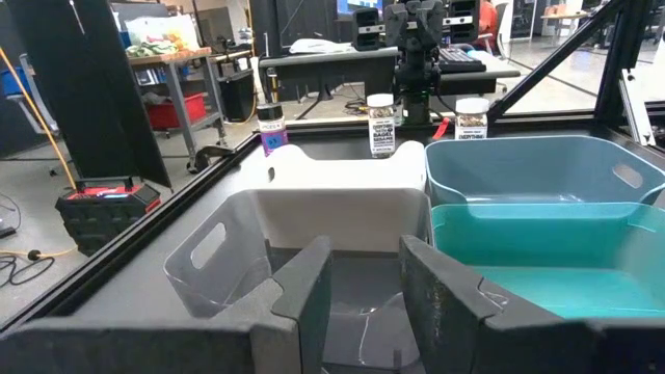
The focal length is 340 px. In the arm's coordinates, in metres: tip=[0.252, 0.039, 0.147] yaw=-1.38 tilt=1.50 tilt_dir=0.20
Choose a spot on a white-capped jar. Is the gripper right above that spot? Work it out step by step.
White-capped jar: pixel (472, 107)
Going straight down, the gripper lands: below the image
Gap right in the image ≈ 0.180 m
Gap up in the image ≈ 0.395 m
Image right, in the arm's axes = (cos(yaw), sin(yaw)) = (cos(-1.38), sin(-1.38)) = (0.190, -0.982)
Image up, in the arm's axes = (-sin(yaw), cos(yaw)) = (0.982, 0.190)
Move = gap right * image right + gap up * image up = 0.180 * (0.190, -0.982) + 0.395 * (0.982, 0.190) = (0.422, -0.102) m
Target = tip + move = (0.252, 0.039) + (0.422, -0.102) = (0.674, -0.063) m
Length of the move = sqrt(0.422^2 + (-0.102)^2) = 0.434 m
Lined up (within 0.02 m)? 0.434 >= 0.02, so no
